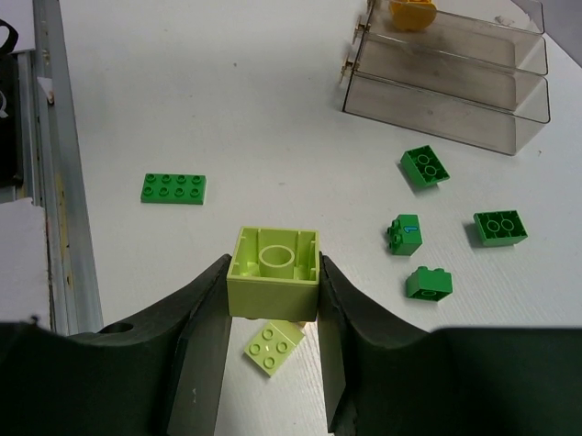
What's farther from the viewpoint: the spot at pixel (133, 53) or the spot at pixel (271, 222)?
The spot at pixel (133, 53)
Give the depth of the spot at pixel (328, 38) relative to the camera. In cm, please.
52.8 cm
Looking from the camera, how much further away is the spot at pixel (262, 125) than the spot at pixel (105, 250)? In cm, please.
8.7 cm
How far away from the viewer does the spot at pixel (160, 195) sit? In cm, please.
37.5 cm
Depth estimate for the spot at pixel (80, 273), please. In cm, please.
35.1 cm
